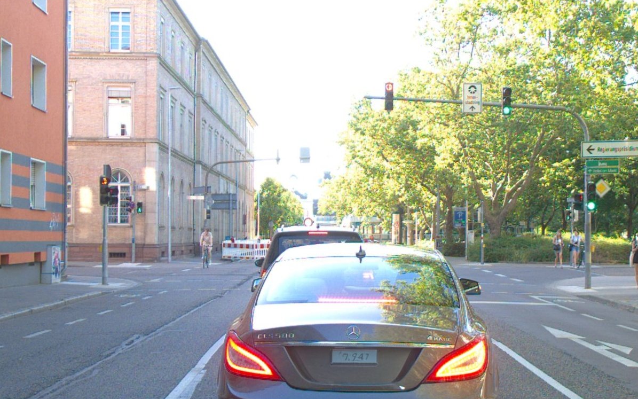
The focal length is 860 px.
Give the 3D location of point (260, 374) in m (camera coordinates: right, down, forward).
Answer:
(-0.34, 0.97, 5.02)

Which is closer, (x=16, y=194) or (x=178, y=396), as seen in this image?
(x=178, y=396)

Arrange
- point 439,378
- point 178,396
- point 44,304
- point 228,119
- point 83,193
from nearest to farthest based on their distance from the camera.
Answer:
point 439,378 → point 178,396 → point 44,304 → point 83,193 → point 228,119

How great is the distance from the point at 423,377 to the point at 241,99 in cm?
7656

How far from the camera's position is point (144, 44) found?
147ft

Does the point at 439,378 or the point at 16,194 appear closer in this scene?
the point at 439,378

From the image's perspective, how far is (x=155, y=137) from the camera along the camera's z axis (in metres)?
44.6

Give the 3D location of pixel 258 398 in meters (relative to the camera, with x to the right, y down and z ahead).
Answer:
(-0.35, 1.11, 5.03)

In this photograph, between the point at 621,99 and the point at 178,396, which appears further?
the point at 621,99

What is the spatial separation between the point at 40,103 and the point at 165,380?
18.5 meters

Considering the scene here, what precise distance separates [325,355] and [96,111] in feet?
137

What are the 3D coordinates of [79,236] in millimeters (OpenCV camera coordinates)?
(-12201, 1798, 44464)

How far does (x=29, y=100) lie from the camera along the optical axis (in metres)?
24.3

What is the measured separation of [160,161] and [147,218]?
3.09 m

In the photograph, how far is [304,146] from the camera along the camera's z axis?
158 feet

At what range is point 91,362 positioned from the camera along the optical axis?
35.3 ft

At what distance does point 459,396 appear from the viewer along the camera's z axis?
4.89 metres

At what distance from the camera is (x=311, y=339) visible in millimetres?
4965

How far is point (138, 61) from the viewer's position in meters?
44.8

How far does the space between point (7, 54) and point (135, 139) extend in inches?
844

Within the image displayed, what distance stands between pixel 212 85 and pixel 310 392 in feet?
195

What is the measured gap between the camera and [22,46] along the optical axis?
2386 cm

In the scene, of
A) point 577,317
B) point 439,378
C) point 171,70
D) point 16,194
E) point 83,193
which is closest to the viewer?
point 439,378
